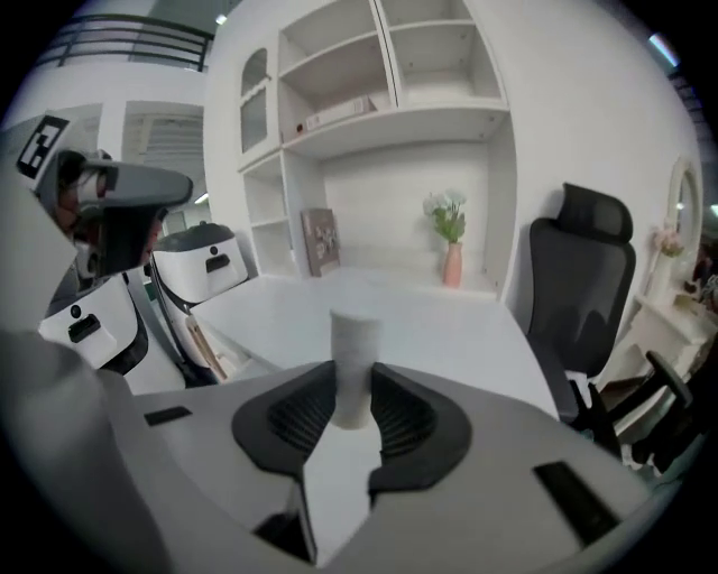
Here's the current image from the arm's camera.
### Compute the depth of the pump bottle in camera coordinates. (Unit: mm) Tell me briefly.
I don't see the pump bottle anywhere in the frame.

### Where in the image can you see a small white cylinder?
(x=355, y=343)

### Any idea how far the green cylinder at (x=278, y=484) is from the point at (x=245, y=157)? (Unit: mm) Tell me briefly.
The camera can't see the green cylinder from here.

